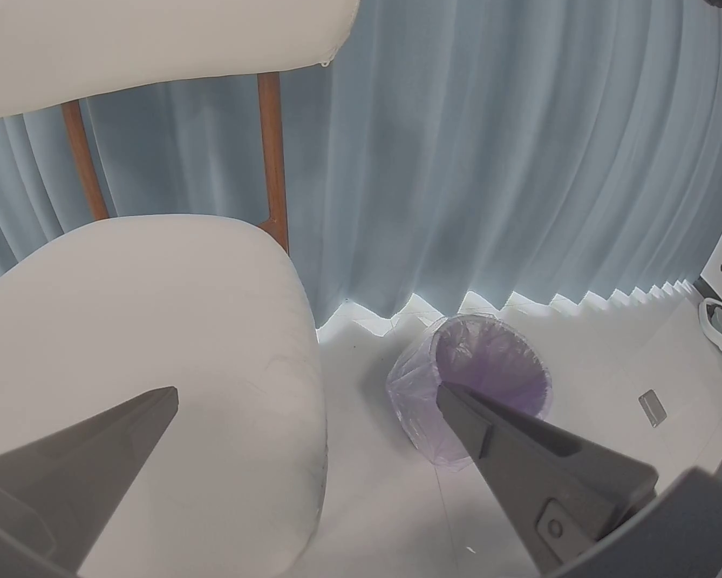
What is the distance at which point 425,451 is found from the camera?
50.8 cm

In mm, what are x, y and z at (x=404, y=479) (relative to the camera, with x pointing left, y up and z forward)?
(-106, -404, 549)

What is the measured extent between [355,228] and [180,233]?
462mm

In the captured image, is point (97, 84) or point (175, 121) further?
point (175, 121)

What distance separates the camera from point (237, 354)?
0.18 m

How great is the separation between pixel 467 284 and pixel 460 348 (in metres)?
0.29

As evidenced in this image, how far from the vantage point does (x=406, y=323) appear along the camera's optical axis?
2.901 ft

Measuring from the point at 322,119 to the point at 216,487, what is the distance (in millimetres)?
491

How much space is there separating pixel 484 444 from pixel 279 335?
0.507 feet

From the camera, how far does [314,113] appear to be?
16.14 inches

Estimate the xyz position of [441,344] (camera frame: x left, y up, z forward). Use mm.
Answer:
(-149, -103, 519)

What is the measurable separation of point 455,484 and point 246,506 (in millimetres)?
595

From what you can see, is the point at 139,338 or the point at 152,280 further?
the point at 152,280

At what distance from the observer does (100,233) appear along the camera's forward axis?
0.826ft

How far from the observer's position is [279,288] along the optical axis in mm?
242

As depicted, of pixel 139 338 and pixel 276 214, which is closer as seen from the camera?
pixel 139 338

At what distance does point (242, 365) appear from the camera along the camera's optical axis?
0.17m

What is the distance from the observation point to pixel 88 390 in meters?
0.13

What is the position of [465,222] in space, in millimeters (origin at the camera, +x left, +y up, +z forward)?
(-269, 160, 693)

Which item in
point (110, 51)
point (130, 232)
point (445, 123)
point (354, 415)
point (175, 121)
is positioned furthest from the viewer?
point (354, 415)

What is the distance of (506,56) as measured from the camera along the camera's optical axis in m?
0.42

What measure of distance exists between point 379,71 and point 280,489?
1.957 ft

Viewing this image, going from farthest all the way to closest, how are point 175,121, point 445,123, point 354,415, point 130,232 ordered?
point 354,415 → point 445,123 → point 175,121 → point 130,232
